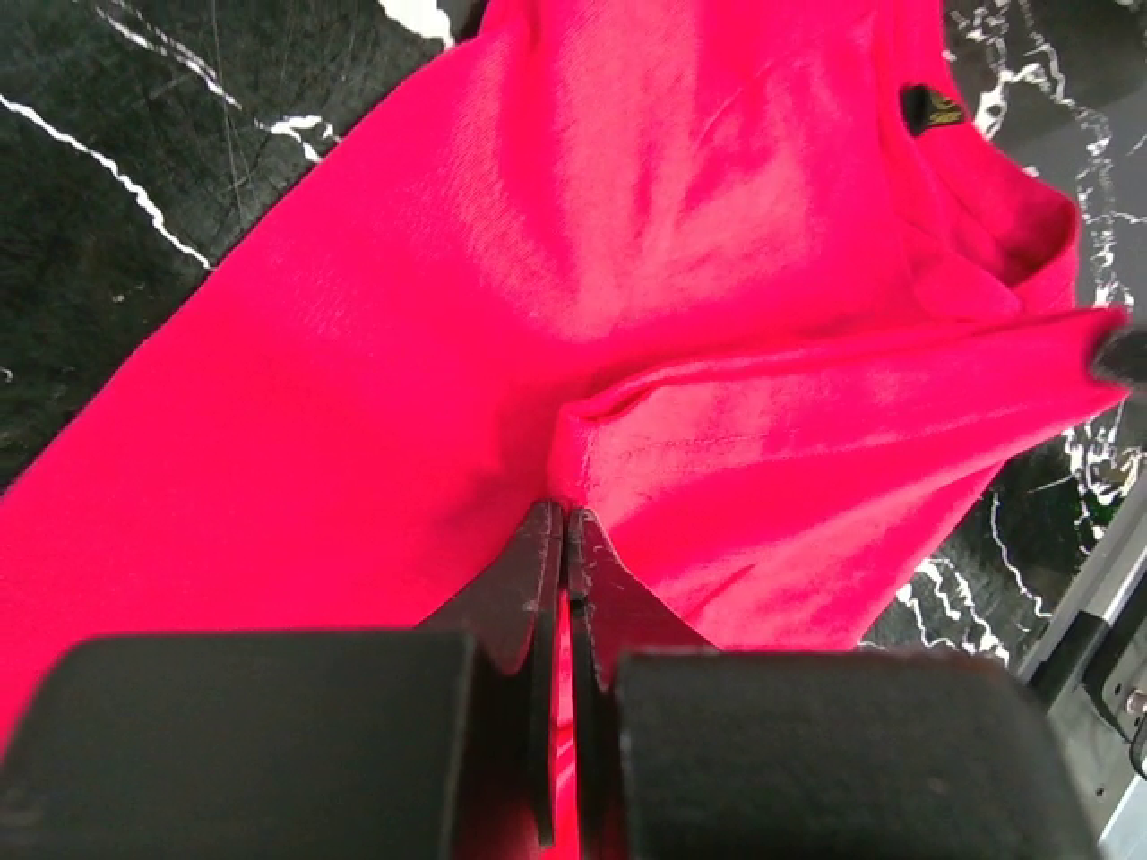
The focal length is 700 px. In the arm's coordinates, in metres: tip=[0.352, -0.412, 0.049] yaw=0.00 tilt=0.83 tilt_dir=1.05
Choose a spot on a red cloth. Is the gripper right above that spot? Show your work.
Red cloth: pixel (642, 267)
Spot straight below the gripper: (520, 500)
Offset right in the picture: about 0.030 m
Offset up in the picture: about 0.056 m
Picture right, in the arm's axes = (cos(yaw), sin(yaw)) = (cos(0.00), sin(0.00)) = (1.000, 0.000)
Picture up, in the arm's axes = (-sin(yaw), cos(yaw)) = (0.000, 1.000)
Move = offset right * picture right + offset up * picture up = 0.030 * (1.000, 0.000) + 0.056 * (0.000, 1.000) = (0.030, 0.056) m
Target = tip + move = (0.352, -0.412) + (0.030, 0.056) = (0.382, -0.356) m
Distance to move = sqrt(0.030^2 + 0.056^2) = 0.064 m
Lined up (within 0.02 m)? 0.064 >= 0.02, so no
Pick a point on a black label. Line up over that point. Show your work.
Black label: pixel (929, 108)
Spot straight below the gripper: (520, 500)
Offset right in the picture: about 0.126 m
Offset up in the picture: about 0.106 m
Picture right, in the arm's axes = (cos(yaw), sin(yaw)) = (cos(0.00), sin(0.00)) = (1.000, 0.000)
Picture up, in the arm's axes = (-sin(yaw), cos(yaw)) = (0.000, 1.000)
Move = offset right * picture right + offset up * picture up = 0.126 * (1.000, 0.000) + 0.106 * (0.000, 1.000) = (0.126, 0.106) m
Target = tip + move = (0.352, -0.412) + (0.126, 0.106) = (0.478, -0.306) m
Distance to move = sqrt(0.126^2 + 0.106^2) = 0.165 m
Lined up already (within 0.02 m)? 0.165 >= 0.02, so no
